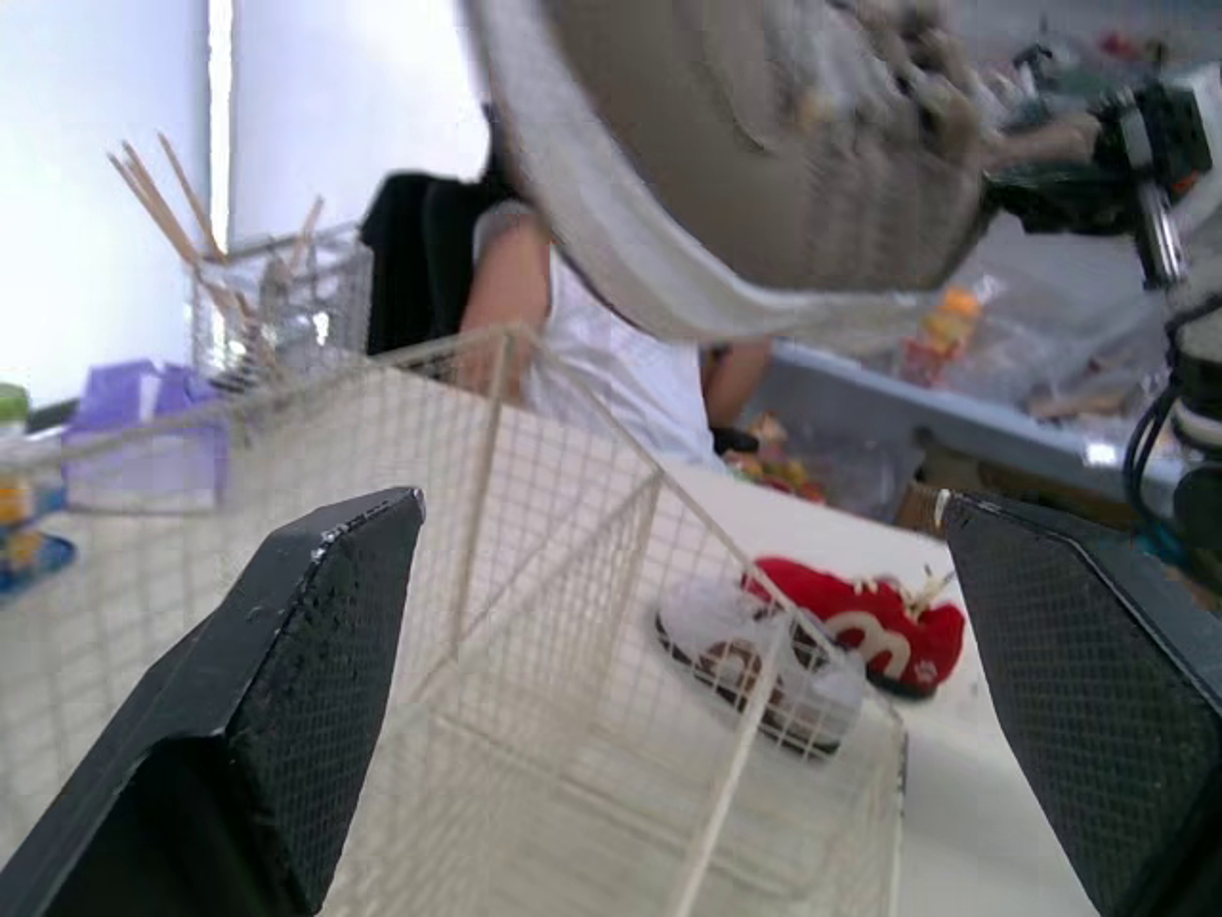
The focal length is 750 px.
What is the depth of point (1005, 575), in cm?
8.7
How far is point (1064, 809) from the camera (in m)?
0.07
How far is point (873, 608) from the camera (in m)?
0.52
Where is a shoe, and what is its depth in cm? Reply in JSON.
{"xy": [718, 629], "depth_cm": 47.0}
